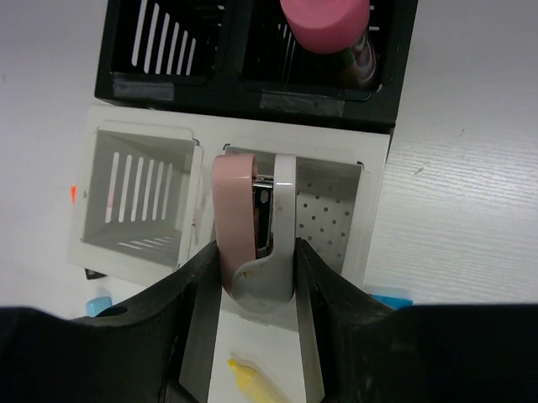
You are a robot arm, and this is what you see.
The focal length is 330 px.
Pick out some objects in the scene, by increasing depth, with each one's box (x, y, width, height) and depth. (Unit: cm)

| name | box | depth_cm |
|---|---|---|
| bottle with pink cap | [280, 0, 96, 90] | 15.7 |
| black plastic object | [95, 0, 323, 133] | 18.4 |
| white plastic basket | [70, 106, 319, 179] | 18.5 |
| yellow marker | [228, 359, 58, 44] | 30.1 |
| black plastic object | [84, 269, 23, 11] | 36.0 |

